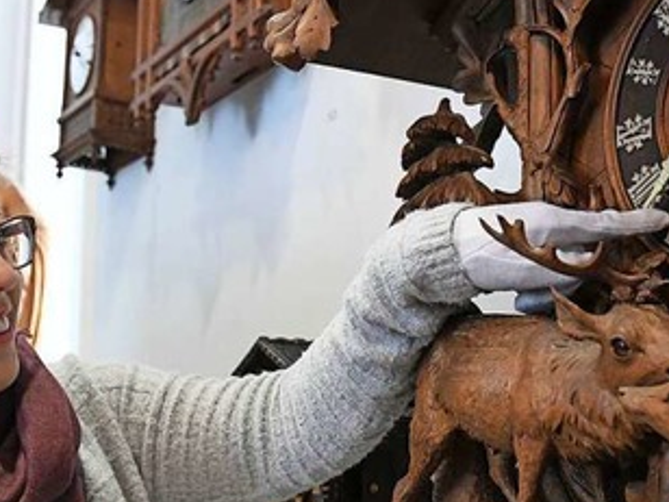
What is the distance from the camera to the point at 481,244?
806mm

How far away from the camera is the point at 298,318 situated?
1906 millimetres

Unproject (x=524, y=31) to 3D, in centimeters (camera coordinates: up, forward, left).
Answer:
(17, 91, -15)

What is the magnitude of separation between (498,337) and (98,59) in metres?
1.90

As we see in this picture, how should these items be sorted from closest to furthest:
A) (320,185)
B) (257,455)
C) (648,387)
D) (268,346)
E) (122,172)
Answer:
(648,387) → (257,455) → (268,346) → (320,185) → (122,172)

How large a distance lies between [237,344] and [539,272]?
1.37 meters

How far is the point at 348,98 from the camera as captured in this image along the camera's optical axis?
1808 mm

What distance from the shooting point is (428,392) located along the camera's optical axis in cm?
86

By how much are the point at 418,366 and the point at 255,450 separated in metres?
0.21

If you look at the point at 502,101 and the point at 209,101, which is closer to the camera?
the point at 502,101

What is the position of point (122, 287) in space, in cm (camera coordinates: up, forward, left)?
(-8, 271, 48)

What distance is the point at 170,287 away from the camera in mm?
2449

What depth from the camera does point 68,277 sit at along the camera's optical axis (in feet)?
10.0

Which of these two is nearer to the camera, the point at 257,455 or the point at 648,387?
the point at 648,387

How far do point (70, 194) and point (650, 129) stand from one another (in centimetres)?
247

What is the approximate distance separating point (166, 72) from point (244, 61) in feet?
0.78

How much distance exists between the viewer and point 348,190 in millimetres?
1780

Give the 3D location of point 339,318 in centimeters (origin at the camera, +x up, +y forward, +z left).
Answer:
(-5, 94, 0)

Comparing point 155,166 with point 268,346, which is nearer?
point 268,346

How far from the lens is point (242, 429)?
105 cm

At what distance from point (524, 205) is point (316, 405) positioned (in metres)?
0.28

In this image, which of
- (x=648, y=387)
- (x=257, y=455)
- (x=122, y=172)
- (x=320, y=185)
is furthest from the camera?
(x=122, y=172)

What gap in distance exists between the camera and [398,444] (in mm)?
1466
